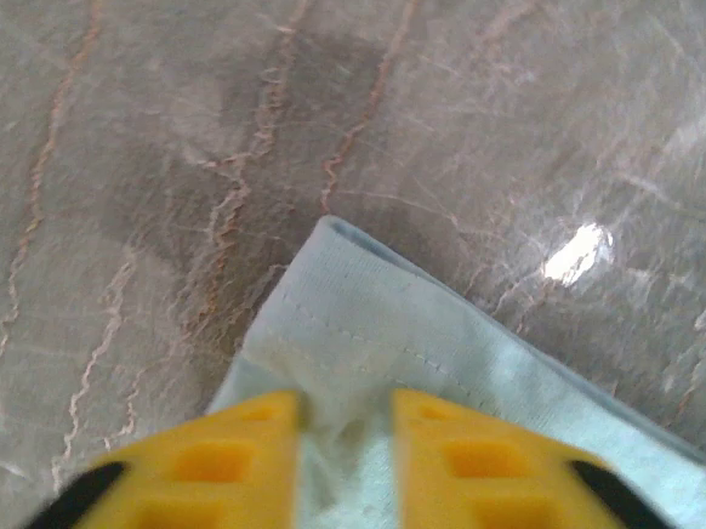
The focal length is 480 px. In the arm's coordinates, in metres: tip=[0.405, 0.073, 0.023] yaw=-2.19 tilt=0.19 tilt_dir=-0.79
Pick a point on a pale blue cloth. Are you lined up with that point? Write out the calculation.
Pale blue cloth: at (354, 325)
Going straight down, the gripper lands at: (346, 412)
Gap right in the picture ≈ 0.002 m
Gap up in the picture ≈ 0.020 m
Picture right, in the arm's axes = (cos(yaw), sin(yaw)) = (cos(-2.19), sin(-2.19)) = (-0.580, -0.814)
Picture up, in the arm's axes = (-sin(yaw), cos(yaw)) = (0.814, -0.580)
Move = gap right × picture right + gap up × picture up = 0.002 × (-0.580, -0.814) + 0.020 × (0.814, -0.580) = (0.015, -0.013) m
New position = tip + move = (0.405, 0.073) + (0.015, -0.013) = (0.420, 0.060) m
Distance to move = √(0.015² + (-0.013)²) = 0.01985 m
Lined up (within 0.02 m)? 0.01985 < 0.02, so yes
